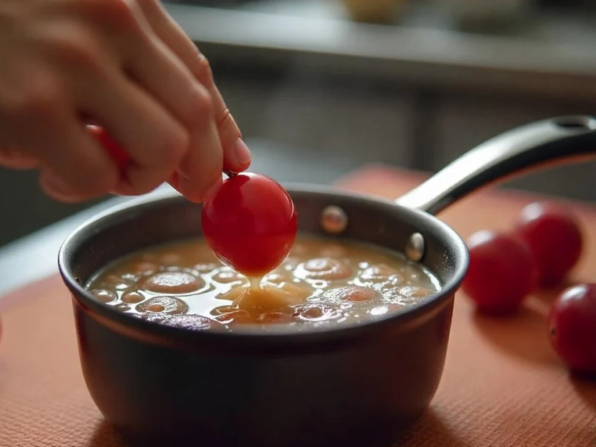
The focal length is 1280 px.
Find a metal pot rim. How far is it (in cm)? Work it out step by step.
Location: (278, 329)
Edge pixels: (66, 285), (463, 277)
Size in pixels = √((463 - 66)² + (285 - 277)²) = 397 px
True size ≈ 12.2 cm
Distance = focal length × true size / size in pixels = 1280 × 12.2 / 397 = 39.3 cm
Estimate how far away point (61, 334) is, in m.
0.522
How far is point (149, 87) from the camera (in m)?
0.372
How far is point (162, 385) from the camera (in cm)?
39.3
